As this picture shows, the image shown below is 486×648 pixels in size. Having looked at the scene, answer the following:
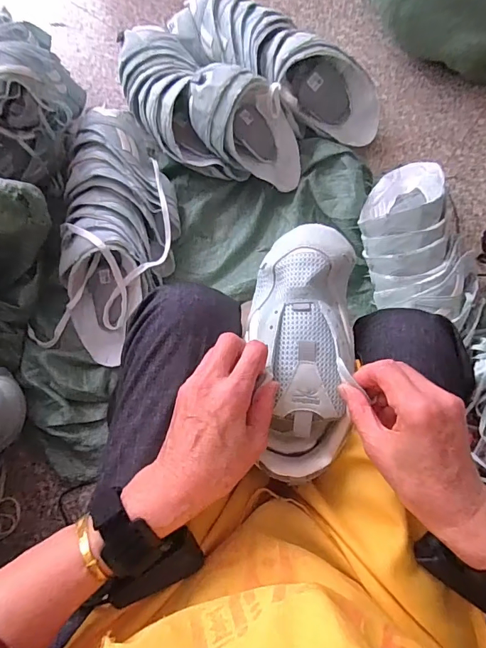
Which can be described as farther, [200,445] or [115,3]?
[115,3]

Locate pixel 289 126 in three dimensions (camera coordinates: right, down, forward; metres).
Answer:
(0.102, -0.433, 0.908)

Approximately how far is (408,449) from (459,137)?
913mm

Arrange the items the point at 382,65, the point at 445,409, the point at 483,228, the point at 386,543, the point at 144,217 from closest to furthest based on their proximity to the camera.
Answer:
the point at 445,409, the point at 386,543, the point at 144,217, the point at 483,228, the point at 382,65

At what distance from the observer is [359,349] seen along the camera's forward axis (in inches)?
16.66

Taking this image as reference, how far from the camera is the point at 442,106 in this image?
0.98 m

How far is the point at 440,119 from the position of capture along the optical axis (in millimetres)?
969

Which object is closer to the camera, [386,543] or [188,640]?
[188,640]

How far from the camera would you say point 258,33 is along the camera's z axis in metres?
0.85

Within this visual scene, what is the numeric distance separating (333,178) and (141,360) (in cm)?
65.2

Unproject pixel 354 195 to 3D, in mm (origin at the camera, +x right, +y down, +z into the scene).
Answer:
(228, -263, 852)

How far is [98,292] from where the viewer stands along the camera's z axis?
829 millimetres

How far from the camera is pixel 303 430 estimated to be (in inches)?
14.73

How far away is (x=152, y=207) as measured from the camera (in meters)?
0.81

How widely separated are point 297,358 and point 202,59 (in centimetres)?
80.0

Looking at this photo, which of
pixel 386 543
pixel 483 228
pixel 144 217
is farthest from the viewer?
pixel 483 228

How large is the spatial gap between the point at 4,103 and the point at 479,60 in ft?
3.03

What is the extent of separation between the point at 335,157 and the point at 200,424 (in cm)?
74.0

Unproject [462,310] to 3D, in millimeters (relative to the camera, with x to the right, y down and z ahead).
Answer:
(382, -23, 721)

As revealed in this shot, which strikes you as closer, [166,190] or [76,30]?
[166,190]

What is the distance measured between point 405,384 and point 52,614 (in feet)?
0.94

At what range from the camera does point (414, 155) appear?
3.106 feet

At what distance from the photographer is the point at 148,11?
1055mm
